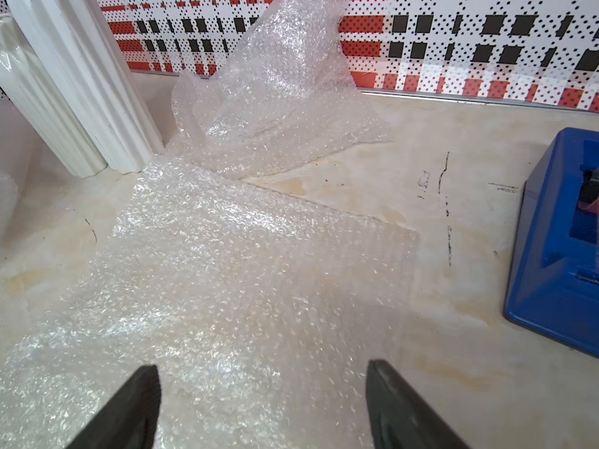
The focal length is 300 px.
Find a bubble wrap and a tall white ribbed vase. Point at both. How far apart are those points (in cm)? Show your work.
Bubble wrap: at (245, 288), depth ≈ 28.7 cm
Tall white ribbed vase: at (54, 5), depth ≈ 28.1 cm
Offset across the image ≈ 30.5 cm
Depth offset = 28.7 − 28.1 = 0.6 cm
Total distance = √(offset across the image² + depth offset²) = √(30.5² + 0.6²) = 30.5 cm
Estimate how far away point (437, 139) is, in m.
0.37
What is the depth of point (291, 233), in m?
0.32
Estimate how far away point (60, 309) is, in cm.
31.0
